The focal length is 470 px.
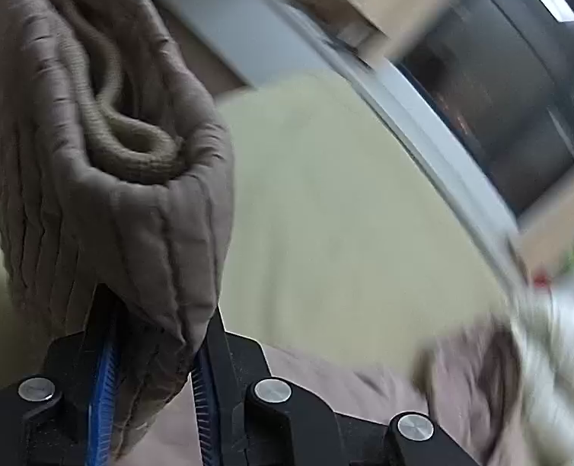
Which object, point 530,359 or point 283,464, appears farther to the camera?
point 530,359

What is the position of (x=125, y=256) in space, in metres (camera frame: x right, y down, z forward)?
(-0.029, 0.004, 0.084)

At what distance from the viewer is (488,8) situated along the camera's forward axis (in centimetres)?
266.6

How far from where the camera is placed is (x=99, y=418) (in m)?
0.073

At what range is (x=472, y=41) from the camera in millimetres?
2778

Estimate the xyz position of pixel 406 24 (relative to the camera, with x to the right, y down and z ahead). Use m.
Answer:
(0.783, -1.212, 2.648)

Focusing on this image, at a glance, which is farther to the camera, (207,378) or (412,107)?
(412,107)

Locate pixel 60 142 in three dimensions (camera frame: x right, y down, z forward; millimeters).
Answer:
(-42, -17, 81)

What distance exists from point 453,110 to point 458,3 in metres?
0.699

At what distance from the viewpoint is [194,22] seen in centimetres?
216.7

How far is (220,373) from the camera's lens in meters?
0.088

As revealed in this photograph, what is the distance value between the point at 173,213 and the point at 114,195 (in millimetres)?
11

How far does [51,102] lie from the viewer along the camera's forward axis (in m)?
0.082

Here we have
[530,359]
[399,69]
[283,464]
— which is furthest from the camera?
[399,69]

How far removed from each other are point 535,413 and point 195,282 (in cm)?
115.2

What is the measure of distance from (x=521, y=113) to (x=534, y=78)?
0.249 meters

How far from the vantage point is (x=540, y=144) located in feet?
9.571

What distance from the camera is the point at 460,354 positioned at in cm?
69.3

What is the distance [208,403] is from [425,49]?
316.1 cm

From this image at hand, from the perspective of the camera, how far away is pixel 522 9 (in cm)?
260.4

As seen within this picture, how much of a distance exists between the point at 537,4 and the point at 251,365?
334.1 cm

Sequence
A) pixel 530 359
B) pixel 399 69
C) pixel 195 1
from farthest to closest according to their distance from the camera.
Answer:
pixel 399 69, pixel 195 1, pixel 530 359

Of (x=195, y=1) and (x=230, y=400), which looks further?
(x=195, y=1)
